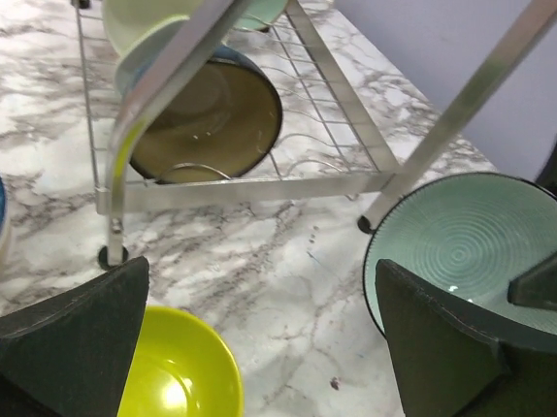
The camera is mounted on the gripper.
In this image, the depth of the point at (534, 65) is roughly 548 mm.
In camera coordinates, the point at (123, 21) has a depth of 351 mm.
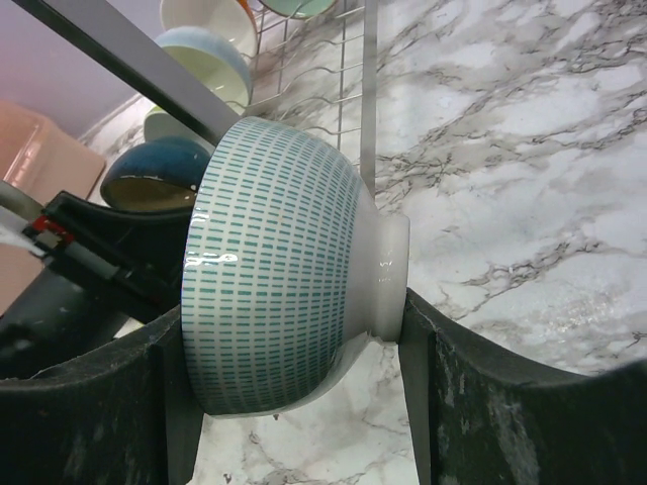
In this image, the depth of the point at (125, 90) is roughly 709 mm.
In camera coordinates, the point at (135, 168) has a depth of 340 mm.
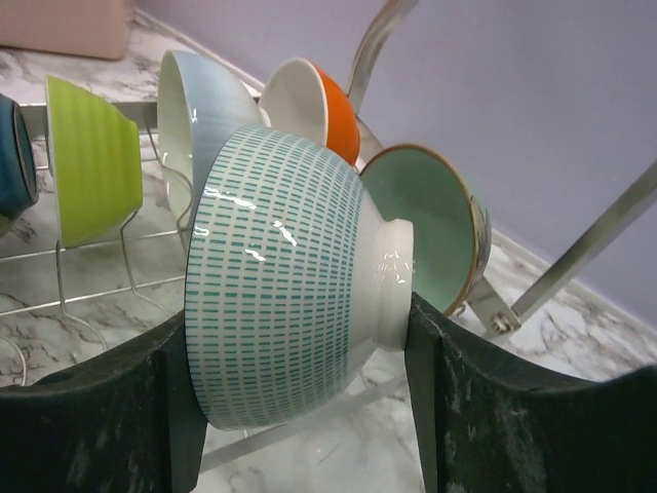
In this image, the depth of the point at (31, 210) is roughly 326 mm.
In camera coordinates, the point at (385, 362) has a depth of 313 mm.
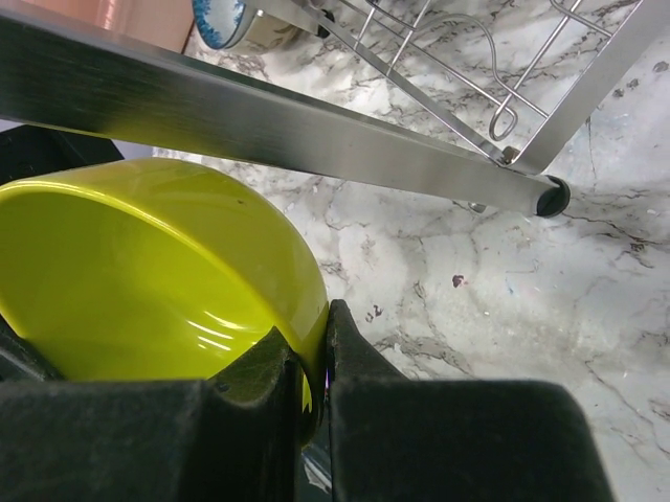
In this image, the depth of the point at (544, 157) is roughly 179 mm.
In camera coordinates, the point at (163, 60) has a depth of 83 mm.
